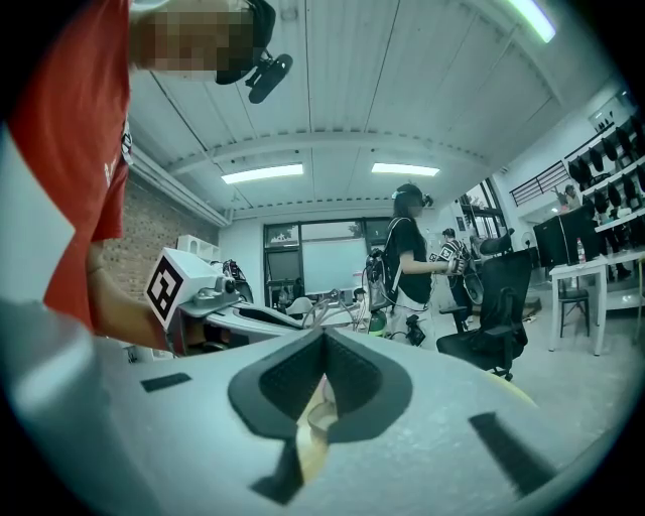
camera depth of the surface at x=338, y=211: 3755 mm
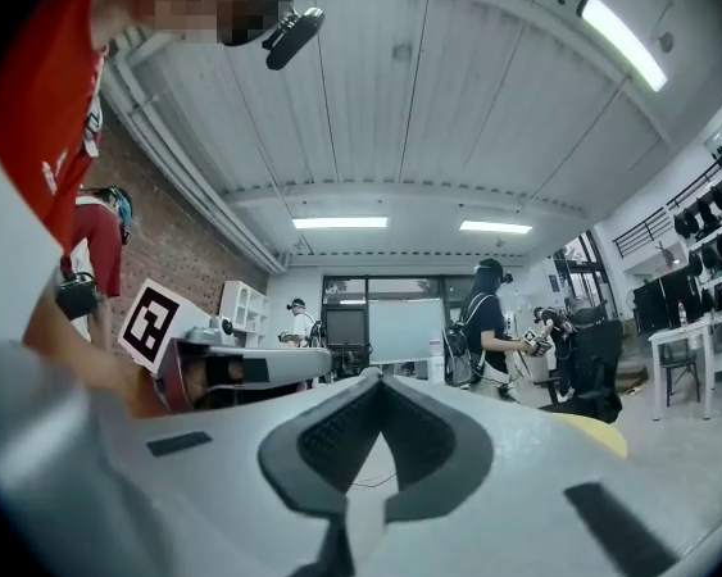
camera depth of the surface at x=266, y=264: 3644 mm
